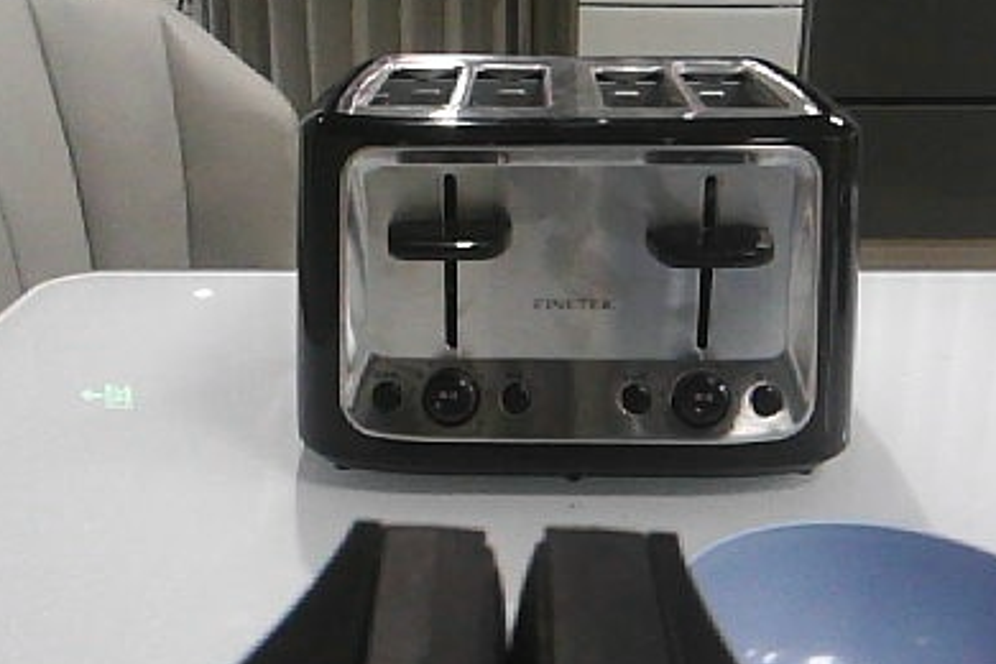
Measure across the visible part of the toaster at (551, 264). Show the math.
Real span ≈ 25.3 cm
Edge pixels: (297, 262), (856, 268)
Span in the image = sqrt((856 - 297)^2 + (268 - 262)^2) = 559 px
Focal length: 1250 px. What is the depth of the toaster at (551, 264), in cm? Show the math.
Distance = focal length * real span / span in the image = 1250 * 25.3 / 559 = 56.6 cm
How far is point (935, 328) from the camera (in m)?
0.823
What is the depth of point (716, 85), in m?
0.660
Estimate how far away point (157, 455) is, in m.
0.634
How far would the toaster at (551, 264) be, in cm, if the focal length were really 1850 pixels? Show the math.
Distance = focal length * real span / span in the image = 1850 * 25.3 / 559 = 83.7 cm
